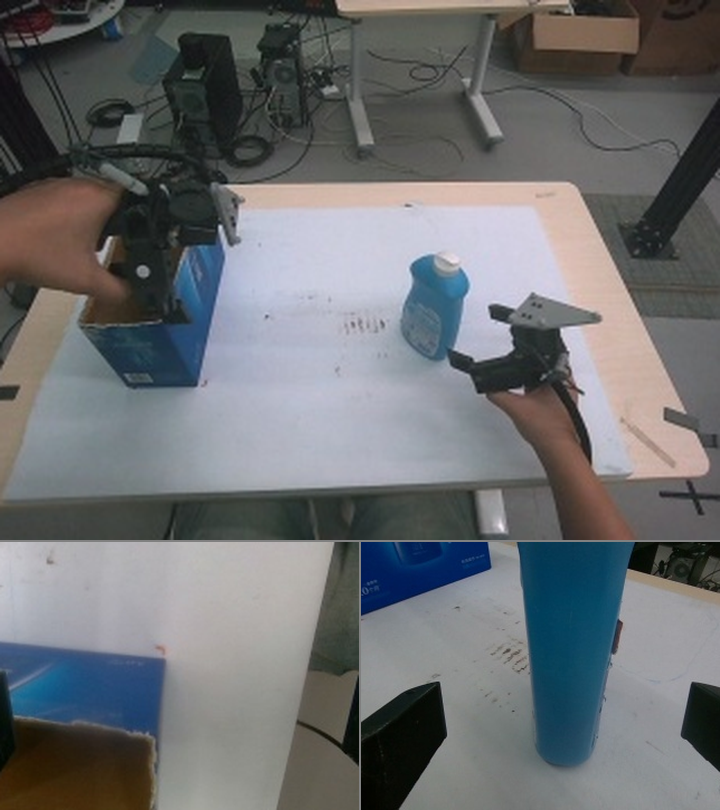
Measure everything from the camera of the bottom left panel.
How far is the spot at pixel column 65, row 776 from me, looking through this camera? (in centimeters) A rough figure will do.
29 centimeters
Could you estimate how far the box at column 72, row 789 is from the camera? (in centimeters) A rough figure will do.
27 centimeters
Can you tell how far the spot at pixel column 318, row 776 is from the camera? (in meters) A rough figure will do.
1.21 meters
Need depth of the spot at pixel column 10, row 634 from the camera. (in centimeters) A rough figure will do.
33 centimeters
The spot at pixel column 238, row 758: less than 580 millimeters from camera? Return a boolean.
True
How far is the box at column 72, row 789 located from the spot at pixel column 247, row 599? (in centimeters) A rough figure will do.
23 centimeters
